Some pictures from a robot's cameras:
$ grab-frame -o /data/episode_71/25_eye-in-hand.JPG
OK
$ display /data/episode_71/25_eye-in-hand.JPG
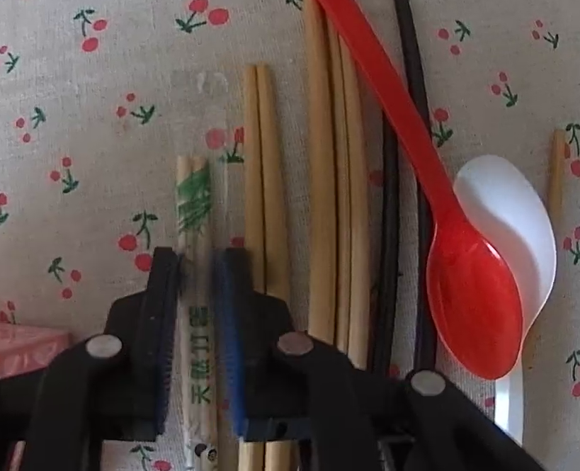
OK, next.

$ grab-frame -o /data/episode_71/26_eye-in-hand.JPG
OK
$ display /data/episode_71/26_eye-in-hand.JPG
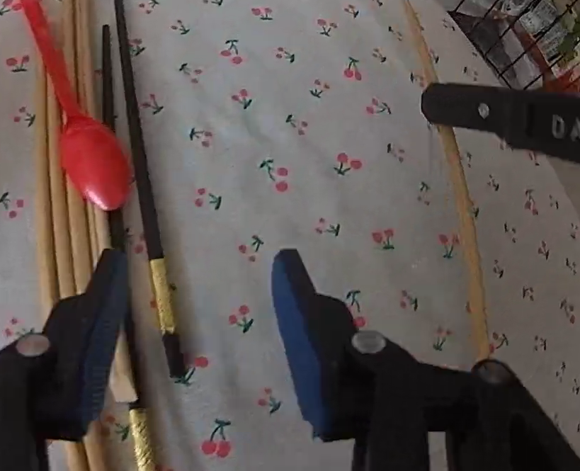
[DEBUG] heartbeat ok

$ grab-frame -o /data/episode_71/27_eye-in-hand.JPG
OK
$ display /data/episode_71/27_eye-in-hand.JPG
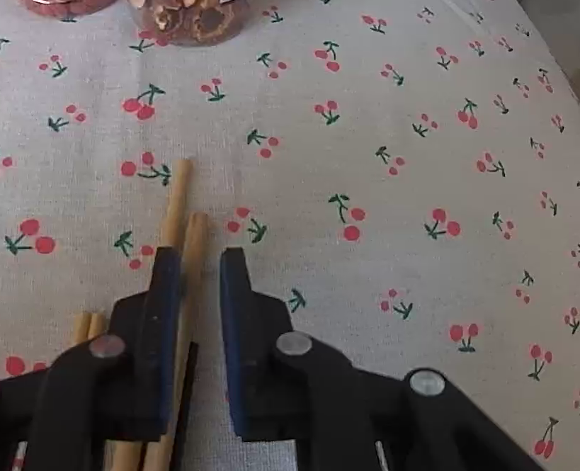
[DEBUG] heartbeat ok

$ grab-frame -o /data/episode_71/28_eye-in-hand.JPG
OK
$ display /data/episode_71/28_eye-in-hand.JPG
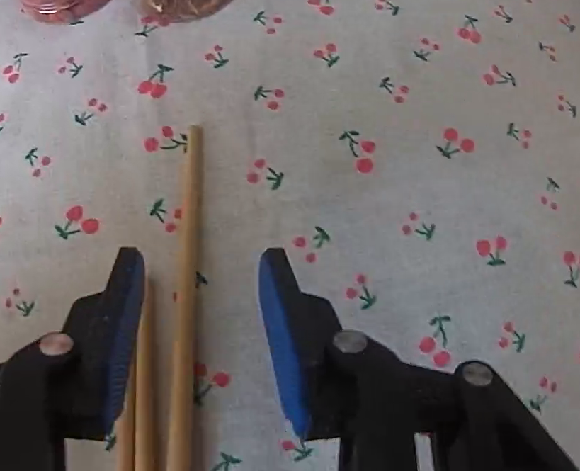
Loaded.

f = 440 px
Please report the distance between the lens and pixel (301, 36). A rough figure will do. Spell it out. Seven inches.
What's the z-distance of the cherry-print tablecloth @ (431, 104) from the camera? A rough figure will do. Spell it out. Seven inches.
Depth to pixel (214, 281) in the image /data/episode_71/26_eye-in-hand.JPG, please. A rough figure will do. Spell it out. Seven inches.
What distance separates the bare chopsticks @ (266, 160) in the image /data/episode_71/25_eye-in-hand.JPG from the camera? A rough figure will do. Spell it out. Five inches.
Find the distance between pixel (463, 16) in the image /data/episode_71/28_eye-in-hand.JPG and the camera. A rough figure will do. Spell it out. Seven inches.
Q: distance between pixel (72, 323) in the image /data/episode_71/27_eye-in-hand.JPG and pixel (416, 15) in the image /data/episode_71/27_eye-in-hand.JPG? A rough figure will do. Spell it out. Nine inches.
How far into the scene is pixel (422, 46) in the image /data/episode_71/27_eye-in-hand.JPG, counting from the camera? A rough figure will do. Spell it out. Eight inches.
